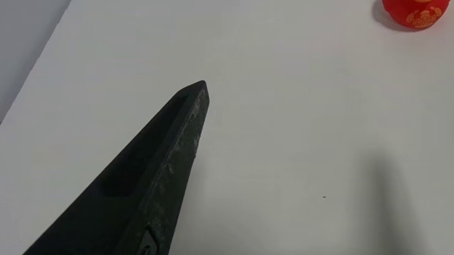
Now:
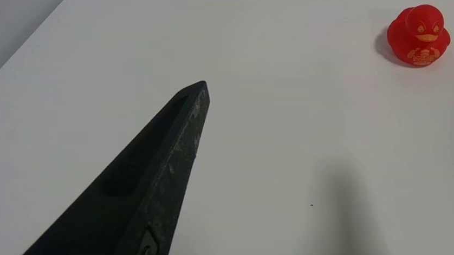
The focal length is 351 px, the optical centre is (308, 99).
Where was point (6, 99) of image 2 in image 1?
[22, 132]
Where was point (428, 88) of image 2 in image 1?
[434, 51]
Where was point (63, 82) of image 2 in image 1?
[71, 107]
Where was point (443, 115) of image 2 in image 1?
[452, 78]
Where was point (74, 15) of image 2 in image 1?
[71, 36]
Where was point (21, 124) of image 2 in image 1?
[39, 156]
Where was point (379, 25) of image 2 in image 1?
out of view
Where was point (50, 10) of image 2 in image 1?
[49, 34]
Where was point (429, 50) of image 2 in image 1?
[429, 10]
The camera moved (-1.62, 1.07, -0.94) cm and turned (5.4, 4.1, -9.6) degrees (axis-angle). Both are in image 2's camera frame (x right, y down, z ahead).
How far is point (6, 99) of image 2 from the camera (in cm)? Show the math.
In image 1: (22, 132)
Lens distortion: too large to triangulate
Depth by eye ≈ 24.7 cm
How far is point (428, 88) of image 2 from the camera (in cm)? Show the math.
In image 1: (434, 51)
Lens distortion: small
Corrected for the turn = (434, 51) rotated by (-5.4, -4.1, 9.6) degrees = (409, 104)
Shift in x = 409 − 428 = -19 px
Pixels from centre = 409 − 308 = 101 px
Depth = (focal length × move right − pixels from centre × move ahead) / shift = (351 × (-1.62) − 101 × (-0.94)) / (-19) = (-568.62 − (-94.94)) / (-19) = -473.68 / (-19) = 24.9 cm
